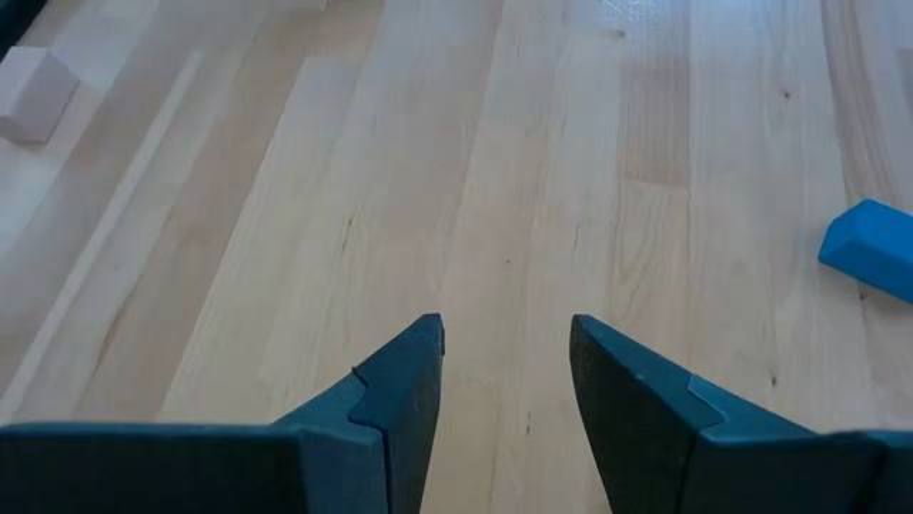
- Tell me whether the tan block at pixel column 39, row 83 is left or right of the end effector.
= left
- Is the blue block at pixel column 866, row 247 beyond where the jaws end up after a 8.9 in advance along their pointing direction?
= No.
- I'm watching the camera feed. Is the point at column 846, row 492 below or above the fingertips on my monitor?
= Below.
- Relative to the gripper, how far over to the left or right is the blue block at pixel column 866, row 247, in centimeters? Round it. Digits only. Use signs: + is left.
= -21
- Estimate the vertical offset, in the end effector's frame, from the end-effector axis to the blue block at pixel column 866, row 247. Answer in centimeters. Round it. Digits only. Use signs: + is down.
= 2
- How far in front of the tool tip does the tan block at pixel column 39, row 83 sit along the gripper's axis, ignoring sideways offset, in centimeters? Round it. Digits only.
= 25
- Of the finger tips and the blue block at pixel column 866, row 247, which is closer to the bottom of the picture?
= The finger tips.
